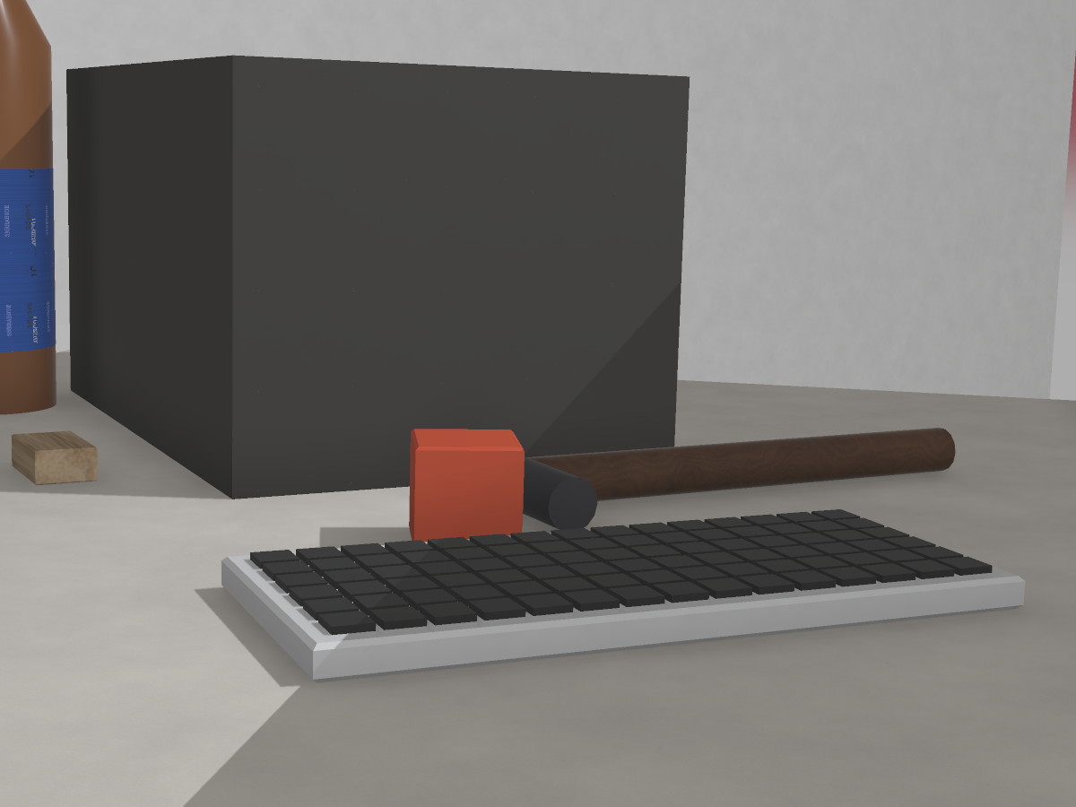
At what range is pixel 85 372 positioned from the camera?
116.3 centimetres

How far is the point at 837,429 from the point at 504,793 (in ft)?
2.221

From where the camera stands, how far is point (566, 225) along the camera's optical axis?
93.6 cm

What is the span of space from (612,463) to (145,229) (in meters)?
0.320

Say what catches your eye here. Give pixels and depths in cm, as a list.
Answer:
- block [54,457]: 89.5 cm
- keyboard [599,590]: 65.5 cm

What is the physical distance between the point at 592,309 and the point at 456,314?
8.1 cm

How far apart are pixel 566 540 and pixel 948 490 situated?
0.986 ft

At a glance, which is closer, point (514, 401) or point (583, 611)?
point (583, 611)

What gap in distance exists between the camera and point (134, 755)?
519 millimetres

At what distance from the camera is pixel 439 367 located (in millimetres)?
915

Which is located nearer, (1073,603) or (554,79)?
(1073,603)

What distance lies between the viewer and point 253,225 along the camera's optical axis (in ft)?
2.812

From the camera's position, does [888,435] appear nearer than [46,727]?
No

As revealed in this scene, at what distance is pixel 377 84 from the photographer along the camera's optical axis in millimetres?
875

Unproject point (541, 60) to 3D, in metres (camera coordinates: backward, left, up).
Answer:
(-4.592, -0.008, 0.909)

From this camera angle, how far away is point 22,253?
1095mm

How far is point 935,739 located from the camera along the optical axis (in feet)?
1.813

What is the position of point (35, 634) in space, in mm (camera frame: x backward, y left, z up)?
(-637, 185, -85)
